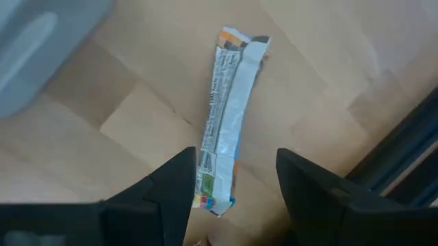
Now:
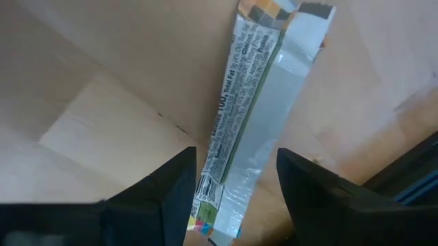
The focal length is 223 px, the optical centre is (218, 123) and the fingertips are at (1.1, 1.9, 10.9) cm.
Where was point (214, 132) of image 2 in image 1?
[208, 118]
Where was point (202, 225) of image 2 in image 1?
[206, 202]
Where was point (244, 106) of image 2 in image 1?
[224, 97]
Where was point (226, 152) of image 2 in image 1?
[215, 131]
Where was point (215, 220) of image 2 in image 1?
[213, 187]
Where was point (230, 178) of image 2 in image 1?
[219, 146]
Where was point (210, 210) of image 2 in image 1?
[209, 180]
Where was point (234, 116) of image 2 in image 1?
[219, 104]
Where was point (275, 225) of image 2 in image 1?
[273, 215]
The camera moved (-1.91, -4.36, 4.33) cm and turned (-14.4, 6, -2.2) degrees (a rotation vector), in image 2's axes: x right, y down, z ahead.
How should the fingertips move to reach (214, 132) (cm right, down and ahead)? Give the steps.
Same point in image 1: (208, 118)
Lens distortion: small
With the camera's turn undone = (208, 118) rotated by (14.4, -6, 2.2) degrees = (185, 59)
Disparity in y = 59 - 132 = -73 px
Pixels from centre = 59 - 123 = -64 px
Depth = (focal length × move down - pixels from centre × move ahead) / disparity = (223 × (-4.36) - (-64) × 4.33) / (-73) = (-972.28 - (-277.12)) / (-73) = -695.16 / (-73) = 9.5 cm
Right of the camera = (x - centre x) × depth / focal length = (214 - 218) × 9.5 / 223 = -0.2 cm
Down from the camera = (y - centre y) × depth / focal length = (132 - 123) × 9.5 / 223 = 0.4 cm
From the fingertips = (right, down, depth) - fingertips = (-0.2, 0.4, 9.5) - (1.1, 1.9, 10.9) = (-1.3, -1.5, -1.4) cm
Would closing now pinch that exact spot? no
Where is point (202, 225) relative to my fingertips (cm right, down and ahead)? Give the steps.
Same point in image 1: (206, 202)
Lens distortion: small
With the camera's turn undone = (206, 202) rotated by (14.4, -6, 2.2) degrees = (182, 143)
Disparity in y = 143 - 225 = -82 px
Pixels from centre = 143 - 123 = 20 px
Depth = (focal length × move down - pixels from centre × move ahead) / disparity = (223 × (-4.36) - 20 × 4.33) / (-82) = (-972.28 - 86.6) / (-82) = -1058.88 / (-82) = 12.9 cm
Right of the camera = (x - centre x) × depth / focal length = (202 - 218) × 12.9 / 223 = -0.9 cm
Down from the camera = (y - centre y) × depth / focal length = (225 - 123) × 12.9 / 223 = 5.9 cm
From the fingertips = (right, down, depth) - fingertips = (-0.9, 5.9, 12.9) - (1.1, 1.9, 10.9) = (-2.0, 4.0, 2.0) cm
Would closing now pinch that exact spot? no
